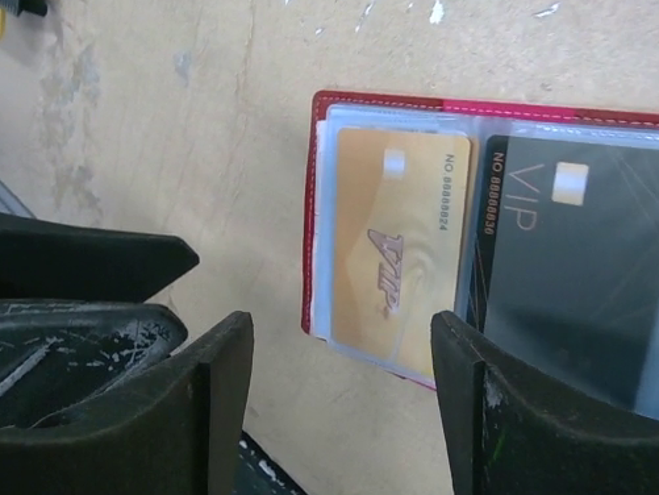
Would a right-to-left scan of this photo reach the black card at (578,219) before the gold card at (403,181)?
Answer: Yes
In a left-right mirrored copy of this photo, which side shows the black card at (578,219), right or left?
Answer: Left
